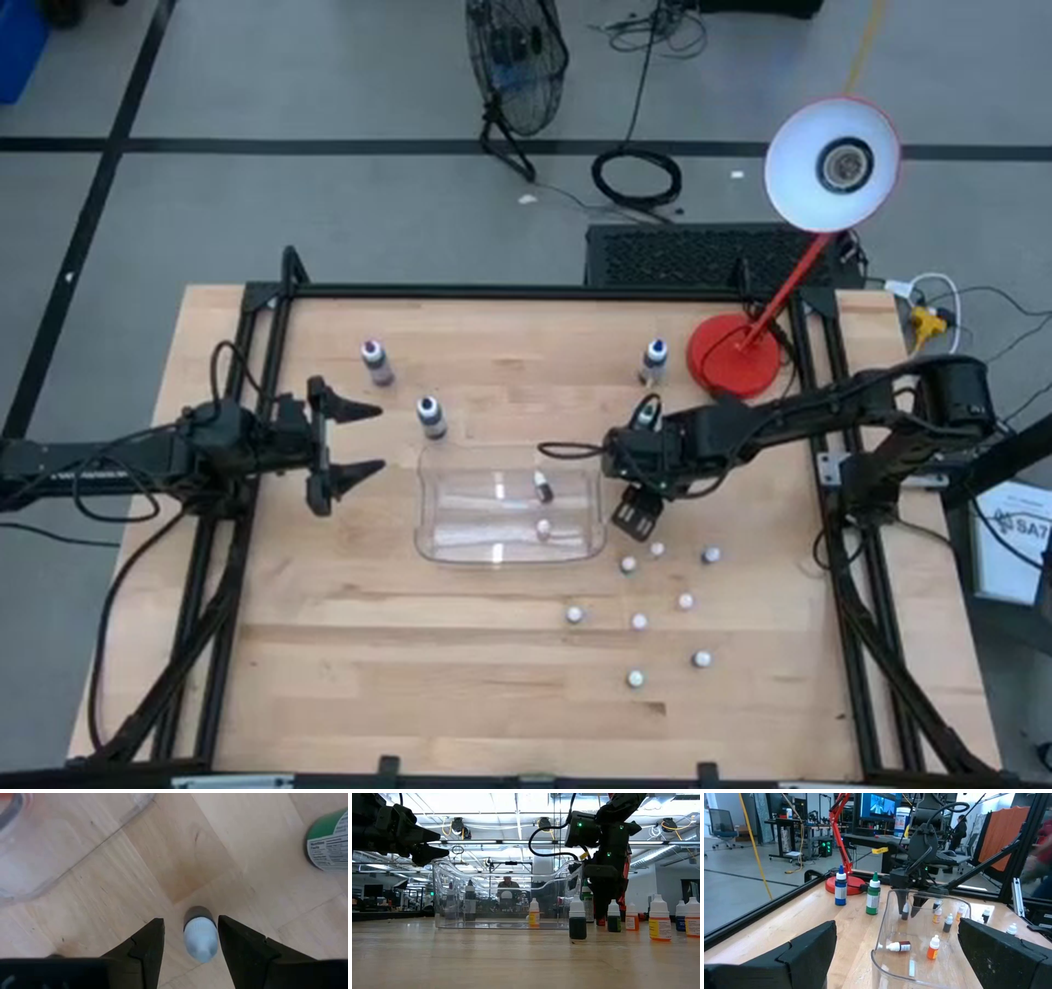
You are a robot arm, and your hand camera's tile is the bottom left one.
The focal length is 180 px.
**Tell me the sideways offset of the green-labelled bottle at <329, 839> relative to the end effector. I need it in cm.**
6.5 to the right

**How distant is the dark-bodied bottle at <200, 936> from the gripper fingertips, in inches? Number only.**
1.2

